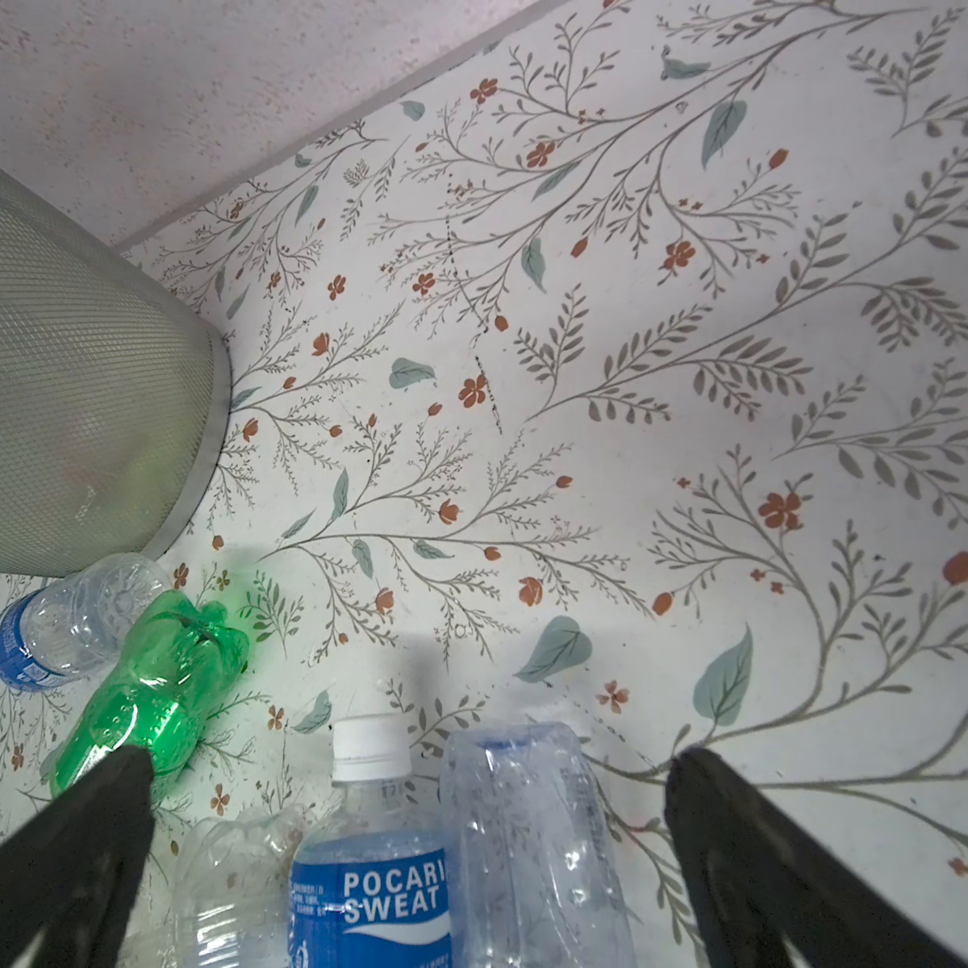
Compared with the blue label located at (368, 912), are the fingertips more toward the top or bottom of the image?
top
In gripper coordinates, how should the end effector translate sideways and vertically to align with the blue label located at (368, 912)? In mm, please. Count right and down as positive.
-15, 109
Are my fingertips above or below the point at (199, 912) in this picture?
above
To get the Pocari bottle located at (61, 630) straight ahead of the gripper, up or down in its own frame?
down
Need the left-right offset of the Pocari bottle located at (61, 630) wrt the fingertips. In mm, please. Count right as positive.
-219
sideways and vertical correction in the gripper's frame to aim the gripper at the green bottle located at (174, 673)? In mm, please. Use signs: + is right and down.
-125, 122
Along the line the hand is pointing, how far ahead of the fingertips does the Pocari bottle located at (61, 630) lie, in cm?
19.4
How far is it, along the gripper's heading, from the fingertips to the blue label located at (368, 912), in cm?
3.5
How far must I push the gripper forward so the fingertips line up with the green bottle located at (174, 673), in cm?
14.3
